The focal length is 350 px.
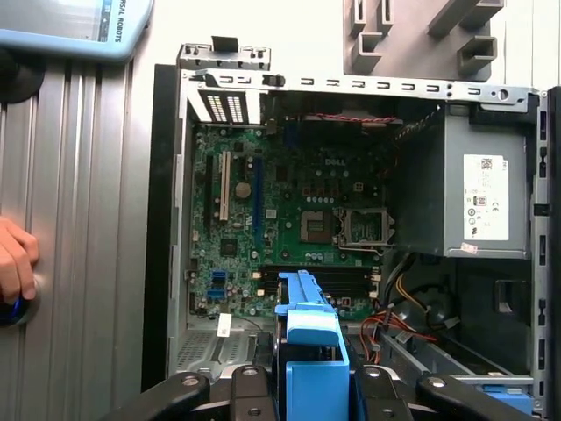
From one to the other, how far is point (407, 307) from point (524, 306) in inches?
6.36

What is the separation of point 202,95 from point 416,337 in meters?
0.377

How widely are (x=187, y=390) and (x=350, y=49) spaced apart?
0.475 metres

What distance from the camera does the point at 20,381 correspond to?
440 mm

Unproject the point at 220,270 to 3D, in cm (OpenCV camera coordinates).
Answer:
(-7.3, 6.7, 43.4)

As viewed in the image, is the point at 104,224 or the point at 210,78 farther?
the point at 104,224

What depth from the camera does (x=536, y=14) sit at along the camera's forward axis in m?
0.488

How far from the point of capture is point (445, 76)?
0.471m

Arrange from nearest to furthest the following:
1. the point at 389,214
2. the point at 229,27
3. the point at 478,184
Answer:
the point at 478,184 < the point at 389,214 < the point at 229,27

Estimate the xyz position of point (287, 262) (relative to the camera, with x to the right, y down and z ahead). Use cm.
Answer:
(1.2, 5.8, 44.1)

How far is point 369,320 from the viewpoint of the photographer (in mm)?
429

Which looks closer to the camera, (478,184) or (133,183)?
(478,184)

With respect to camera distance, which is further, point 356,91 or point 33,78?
point 33,78

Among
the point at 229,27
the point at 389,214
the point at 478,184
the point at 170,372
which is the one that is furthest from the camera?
the point at 229,27

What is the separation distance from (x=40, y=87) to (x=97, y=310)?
0.302 m

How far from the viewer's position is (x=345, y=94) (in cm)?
29.6

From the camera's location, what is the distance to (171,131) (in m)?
0.286

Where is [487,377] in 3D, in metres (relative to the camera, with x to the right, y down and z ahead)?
(0.188, 0.144, 0.309)

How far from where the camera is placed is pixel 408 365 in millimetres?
350

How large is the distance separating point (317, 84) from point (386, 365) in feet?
1.061

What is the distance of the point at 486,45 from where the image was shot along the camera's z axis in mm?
441

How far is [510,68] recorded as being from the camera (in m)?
0.483

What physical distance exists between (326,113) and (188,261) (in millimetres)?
246
